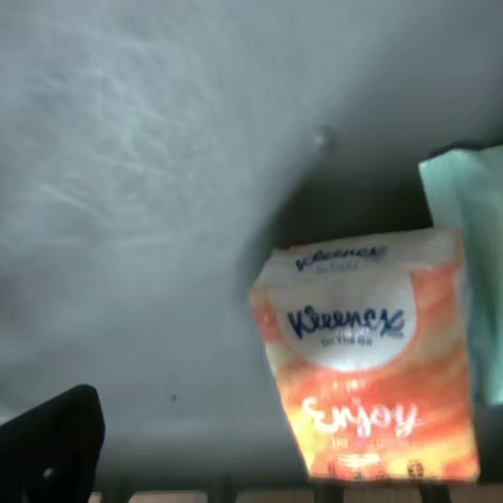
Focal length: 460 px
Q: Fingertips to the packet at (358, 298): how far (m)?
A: The separation between the fingertips and the packet at (358, 298) measures 0.03 meters.
